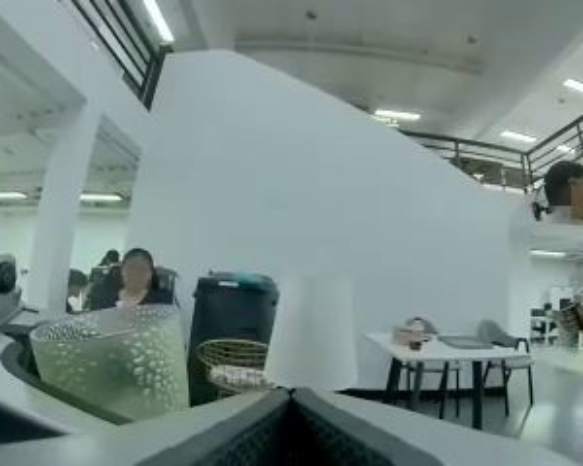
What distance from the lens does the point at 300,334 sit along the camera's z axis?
422mm

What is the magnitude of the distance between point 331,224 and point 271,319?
114.7 cm

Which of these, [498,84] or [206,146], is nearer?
[206,146]

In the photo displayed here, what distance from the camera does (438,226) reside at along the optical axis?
8.940 feet

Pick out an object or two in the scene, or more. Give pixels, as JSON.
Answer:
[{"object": "cup", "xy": [109, 360]}]

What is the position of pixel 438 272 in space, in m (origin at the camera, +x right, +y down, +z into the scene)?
(1.410, 0.374, 2.648)

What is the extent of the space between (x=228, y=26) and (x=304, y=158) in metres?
4.28

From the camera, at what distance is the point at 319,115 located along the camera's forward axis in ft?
9.53

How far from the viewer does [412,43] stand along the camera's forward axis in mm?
5288

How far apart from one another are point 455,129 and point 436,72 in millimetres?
1866

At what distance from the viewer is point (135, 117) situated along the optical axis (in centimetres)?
270.0

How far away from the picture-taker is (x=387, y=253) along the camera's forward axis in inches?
105.43

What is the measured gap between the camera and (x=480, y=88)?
554.1cm

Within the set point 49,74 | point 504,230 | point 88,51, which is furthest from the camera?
point 504,230

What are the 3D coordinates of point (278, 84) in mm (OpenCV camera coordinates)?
(-133, -1592, 2984)

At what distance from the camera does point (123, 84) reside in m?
2.44

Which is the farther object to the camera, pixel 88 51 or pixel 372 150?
pixel 372 150

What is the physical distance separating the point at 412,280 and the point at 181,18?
6160 millimetres
